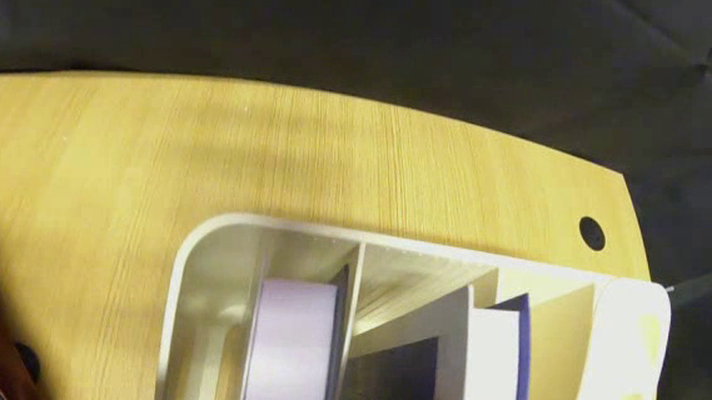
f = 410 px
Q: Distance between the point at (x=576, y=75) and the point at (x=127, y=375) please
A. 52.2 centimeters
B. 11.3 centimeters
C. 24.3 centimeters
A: A
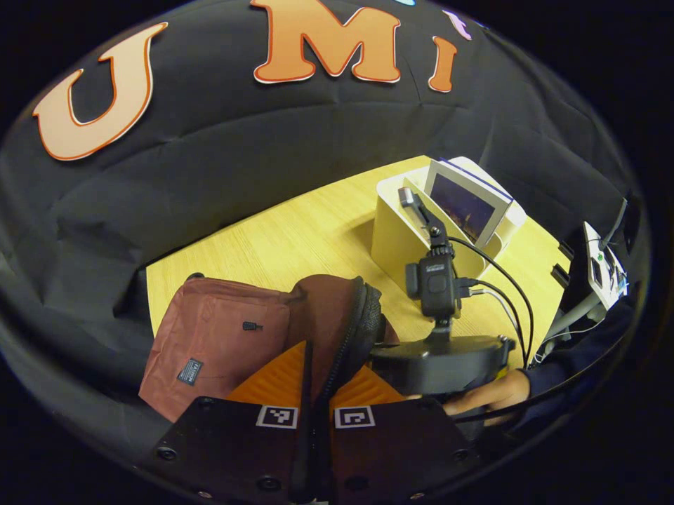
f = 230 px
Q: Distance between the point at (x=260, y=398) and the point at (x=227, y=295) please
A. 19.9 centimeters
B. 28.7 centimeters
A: B
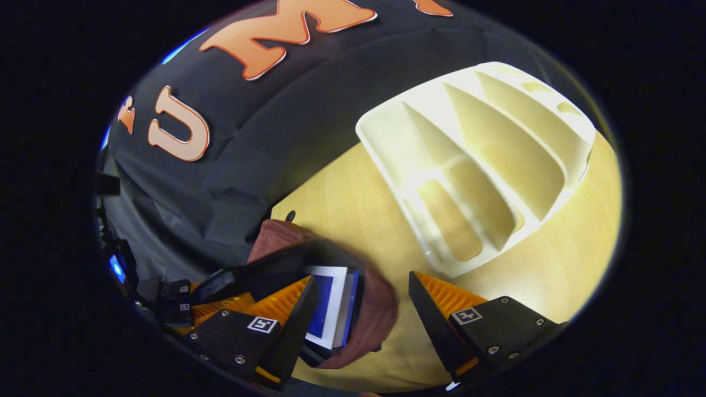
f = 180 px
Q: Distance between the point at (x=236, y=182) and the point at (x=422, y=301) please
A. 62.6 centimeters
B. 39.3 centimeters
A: A
